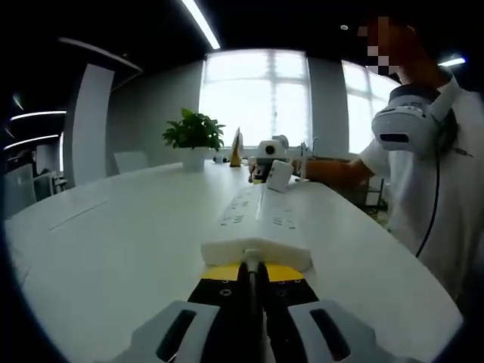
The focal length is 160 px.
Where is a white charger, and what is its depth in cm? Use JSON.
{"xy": [278, 175], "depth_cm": 34.6}
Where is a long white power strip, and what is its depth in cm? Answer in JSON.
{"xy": [257, 212], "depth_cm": 15.8}
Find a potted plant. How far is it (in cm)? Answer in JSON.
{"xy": [193, 132], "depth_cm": 81.7}
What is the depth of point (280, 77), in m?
2.072
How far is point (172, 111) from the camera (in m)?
2.224
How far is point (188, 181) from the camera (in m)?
0.516
